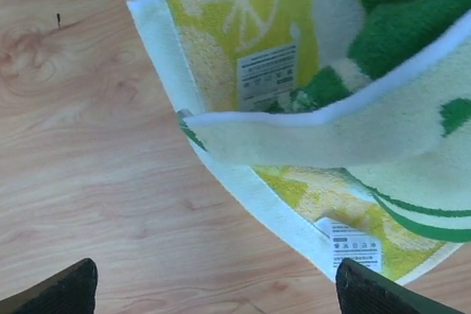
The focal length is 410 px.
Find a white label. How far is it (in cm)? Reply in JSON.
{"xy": [267, 72], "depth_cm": 21.3}
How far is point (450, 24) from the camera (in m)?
0.11
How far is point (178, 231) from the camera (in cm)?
26.4
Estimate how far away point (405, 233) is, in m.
0.25
